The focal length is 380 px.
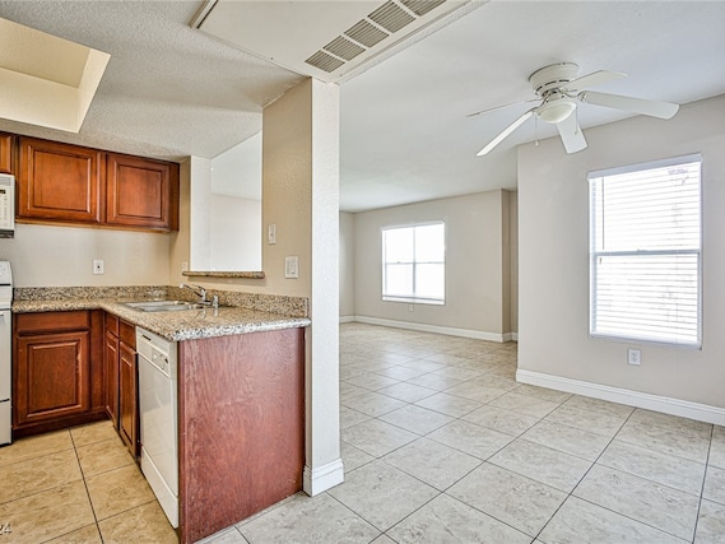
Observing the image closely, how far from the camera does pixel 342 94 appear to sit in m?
2.62

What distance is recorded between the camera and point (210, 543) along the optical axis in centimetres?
156

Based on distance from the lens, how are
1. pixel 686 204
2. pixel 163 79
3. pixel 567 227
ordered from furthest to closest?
pixel 567 227
pixel 686 204
pixel 163 79

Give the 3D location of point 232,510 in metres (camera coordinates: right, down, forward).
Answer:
(-0.58, 1.07, 1.68)

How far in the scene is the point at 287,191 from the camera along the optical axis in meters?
2.08

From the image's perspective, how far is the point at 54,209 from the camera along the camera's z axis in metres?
2.74

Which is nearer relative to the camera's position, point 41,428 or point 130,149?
point 41,428

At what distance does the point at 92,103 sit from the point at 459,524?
2.99 metres

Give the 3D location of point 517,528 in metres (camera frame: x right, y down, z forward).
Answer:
(0.68, 1.12, 1.69)

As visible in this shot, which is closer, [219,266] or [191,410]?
[191,410]

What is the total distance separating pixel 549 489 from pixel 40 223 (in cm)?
388

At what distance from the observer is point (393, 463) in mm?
2229

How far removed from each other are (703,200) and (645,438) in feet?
5.75

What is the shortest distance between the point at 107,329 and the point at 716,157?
14.7ft

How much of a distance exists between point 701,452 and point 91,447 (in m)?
3.79

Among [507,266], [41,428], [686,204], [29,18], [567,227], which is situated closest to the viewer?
[29,18]

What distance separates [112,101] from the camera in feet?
7.20

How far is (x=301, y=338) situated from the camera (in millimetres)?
1930

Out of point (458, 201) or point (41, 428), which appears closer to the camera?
point (41, 428)

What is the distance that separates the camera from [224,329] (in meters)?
1.63

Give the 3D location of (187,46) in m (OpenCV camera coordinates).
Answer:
(-0.80, -1.03, 1.70)

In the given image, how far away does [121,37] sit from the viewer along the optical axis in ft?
5.34

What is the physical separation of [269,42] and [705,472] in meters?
3.16
